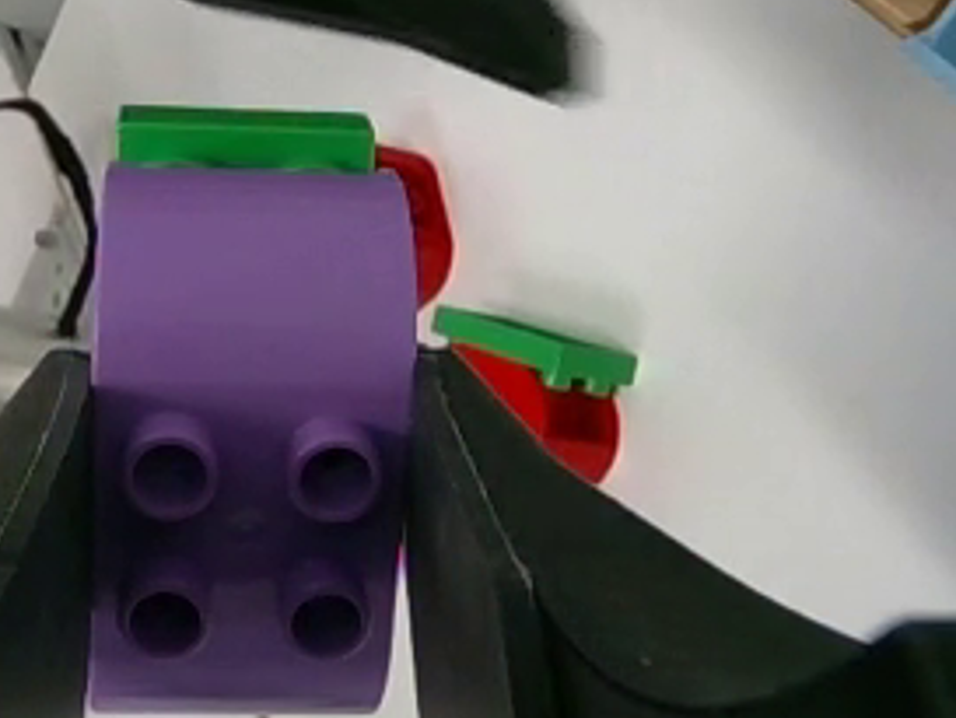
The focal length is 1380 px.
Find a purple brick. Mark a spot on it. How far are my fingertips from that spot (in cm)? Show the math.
Where the fingertips would meet: pixel (255, 378), depth ≈ 14.9 cm
Purple brick: pixel (260, 292), depth ≈ 13.5 cm
Ahead = object depth - fingertip depth = 13.5 - 14.9 = -1.4 cm
Right of the fingertips ≈ 0.1 cm
Down from the fingertips ≈ -1.0 cm
Distance = √(ahead² + right² + down²) = √((-1.4)² + 0.1² + (-1.0)²) = 1.7 cm
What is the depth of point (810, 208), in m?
0.376
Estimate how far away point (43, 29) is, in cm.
103.3
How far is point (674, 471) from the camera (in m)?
0.398
